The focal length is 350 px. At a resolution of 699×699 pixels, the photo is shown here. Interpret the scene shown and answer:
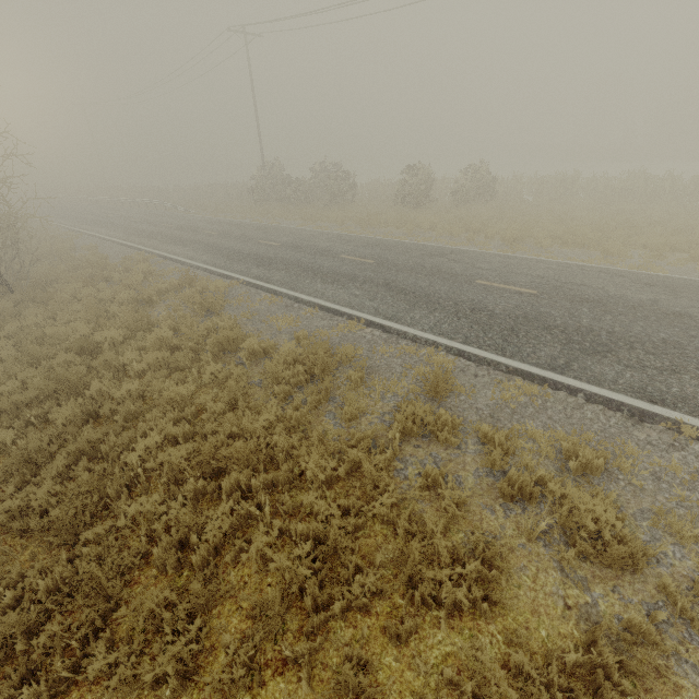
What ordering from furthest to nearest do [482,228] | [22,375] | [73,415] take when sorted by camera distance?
[482,228] > [22,375] > [73,415]

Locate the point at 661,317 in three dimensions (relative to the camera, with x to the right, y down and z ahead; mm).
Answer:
(7124, -736, 7984)

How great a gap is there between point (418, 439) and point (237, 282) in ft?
32.1

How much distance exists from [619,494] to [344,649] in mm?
3941

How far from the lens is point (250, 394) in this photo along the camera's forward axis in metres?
7.29

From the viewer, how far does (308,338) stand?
902 cm

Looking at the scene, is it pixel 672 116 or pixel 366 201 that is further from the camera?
pixel 672 116

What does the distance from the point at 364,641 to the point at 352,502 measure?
57.6 inches

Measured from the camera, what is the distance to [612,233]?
14.3 m

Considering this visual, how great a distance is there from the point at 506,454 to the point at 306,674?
343 cm

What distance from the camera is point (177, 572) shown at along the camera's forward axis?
4242 millimetres

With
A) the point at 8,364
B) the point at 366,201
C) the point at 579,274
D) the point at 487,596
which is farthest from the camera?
the point at 366,201

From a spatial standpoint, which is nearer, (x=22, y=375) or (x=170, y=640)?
(x=170, y=640)

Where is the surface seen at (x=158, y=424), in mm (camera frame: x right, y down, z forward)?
(-3378, 1326, 6195)

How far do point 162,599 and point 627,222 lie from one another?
2057cm

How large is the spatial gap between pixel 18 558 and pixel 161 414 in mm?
2648

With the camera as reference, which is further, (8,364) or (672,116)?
(672,116)

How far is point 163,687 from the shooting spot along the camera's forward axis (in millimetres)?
3414

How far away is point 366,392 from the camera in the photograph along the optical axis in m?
6.88

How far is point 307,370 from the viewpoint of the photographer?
7.35 meters

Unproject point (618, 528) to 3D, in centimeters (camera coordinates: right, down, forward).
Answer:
(290, 192, 376)

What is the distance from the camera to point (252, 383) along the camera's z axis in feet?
24.0
